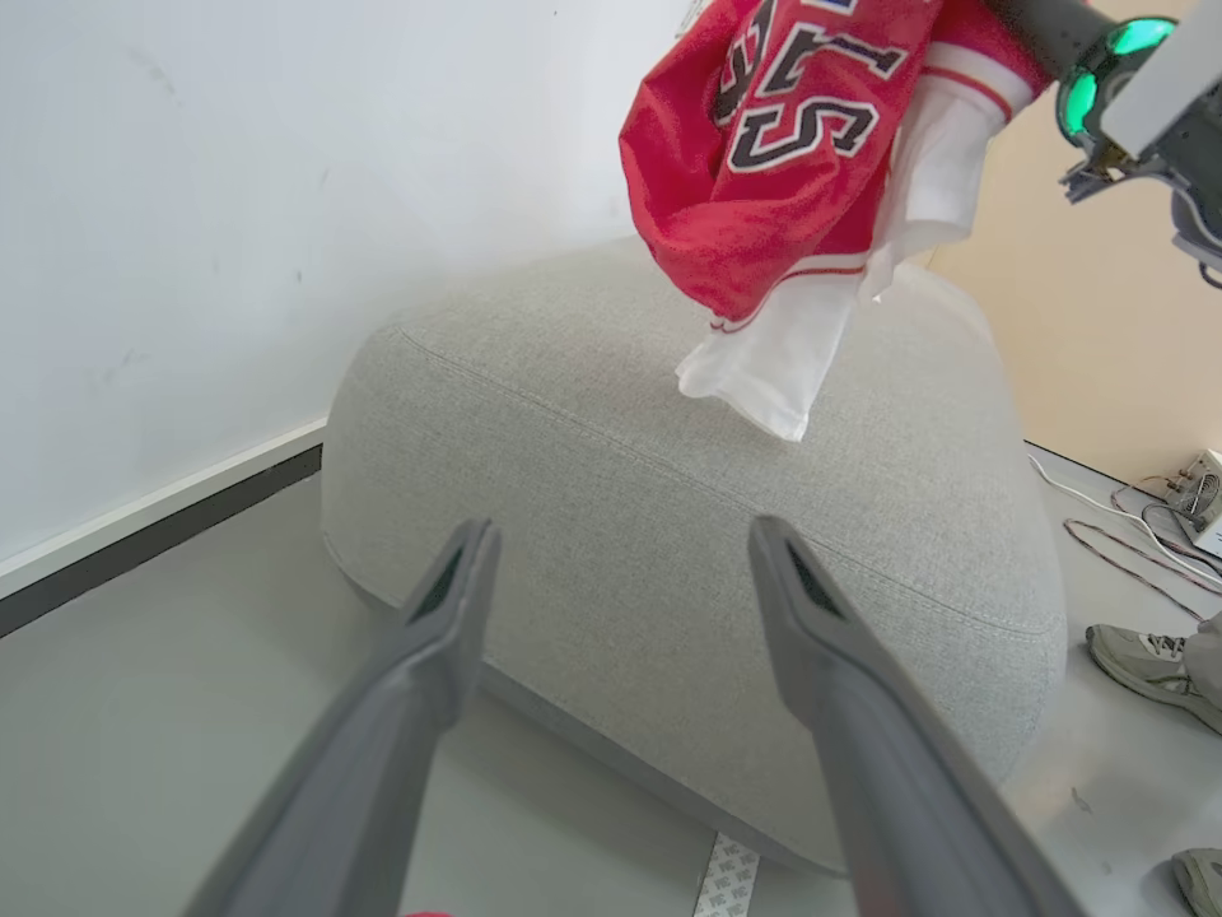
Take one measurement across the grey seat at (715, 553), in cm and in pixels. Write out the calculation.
Actual size: about 56.2 cm
Edges: (320, 515), (1063, 588)
Size in pixels = sqrt((1063 - 320)^2 + (588 - 515)^2) = 747 px
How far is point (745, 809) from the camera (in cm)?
45.3
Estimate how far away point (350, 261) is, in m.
0.69
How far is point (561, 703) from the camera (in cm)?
48.5
